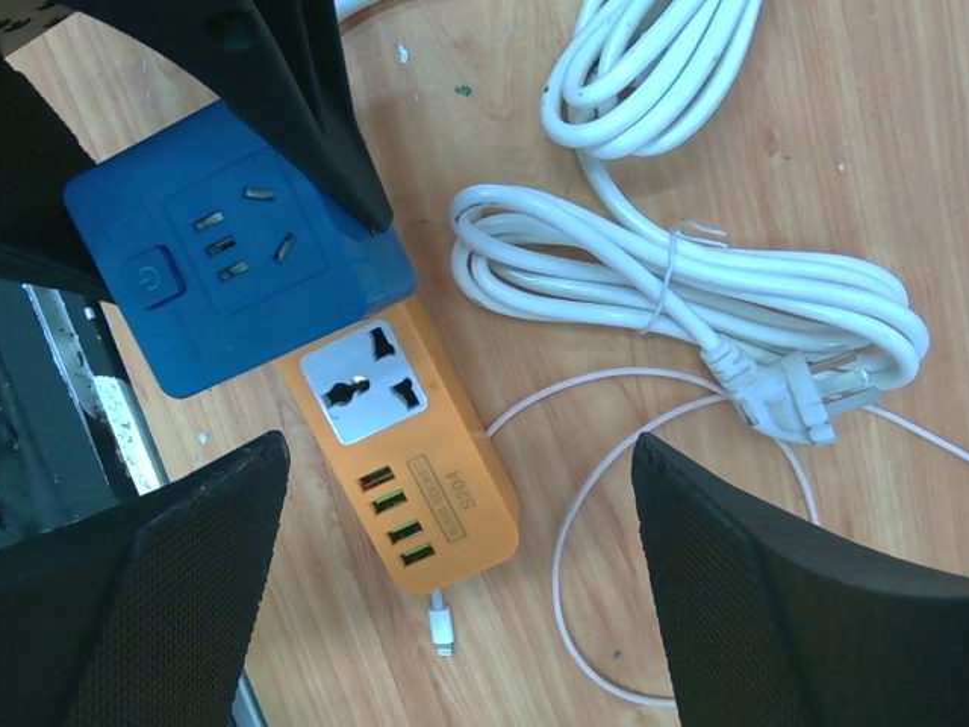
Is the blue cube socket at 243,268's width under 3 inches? Yes.
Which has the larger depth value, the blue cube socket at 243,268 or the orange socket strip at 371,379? orange socket strip
